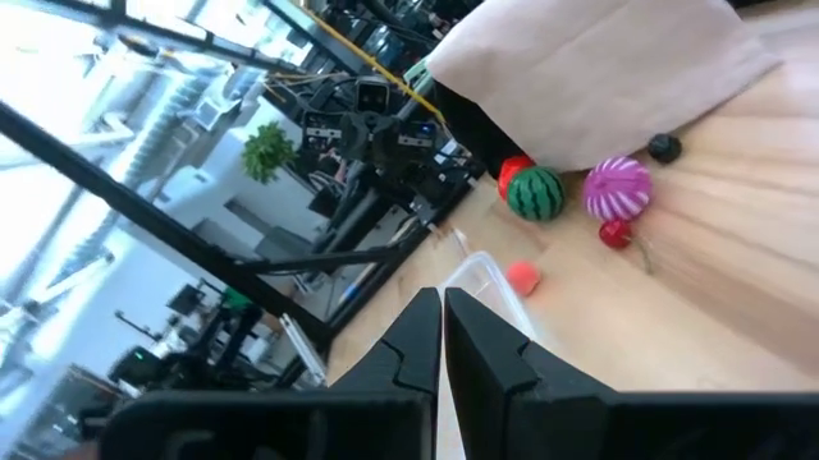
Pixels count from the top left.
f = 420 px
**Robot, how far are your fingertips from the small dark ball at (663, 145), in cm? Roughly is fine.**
34 cm

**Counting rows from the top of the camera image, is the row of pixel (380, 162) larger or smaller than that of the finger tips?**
smaller

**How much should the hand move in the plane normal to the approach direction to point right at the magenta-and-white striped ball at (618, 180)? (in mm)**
right 162 mm / down 24 mm

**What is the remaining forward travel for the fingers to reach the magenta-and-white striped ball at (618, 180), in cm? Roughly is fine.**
24 cm

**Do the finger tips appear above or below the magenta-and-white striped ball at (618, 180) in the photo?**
below

